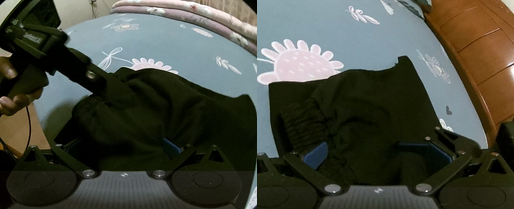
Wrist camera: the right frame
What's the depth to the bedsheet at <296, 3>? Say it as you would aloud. Twenty-five centimetres
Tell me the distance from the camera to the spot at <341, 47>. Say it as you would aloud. Twenty-eight centimetres
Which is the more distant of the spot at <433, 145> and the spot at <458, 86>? The spot at <458, 86>
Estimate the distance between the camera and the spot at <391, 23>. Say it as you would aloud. Fifty-three centimetres
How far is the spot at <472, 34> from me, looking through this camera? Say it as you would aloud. Eighty-four centimetres
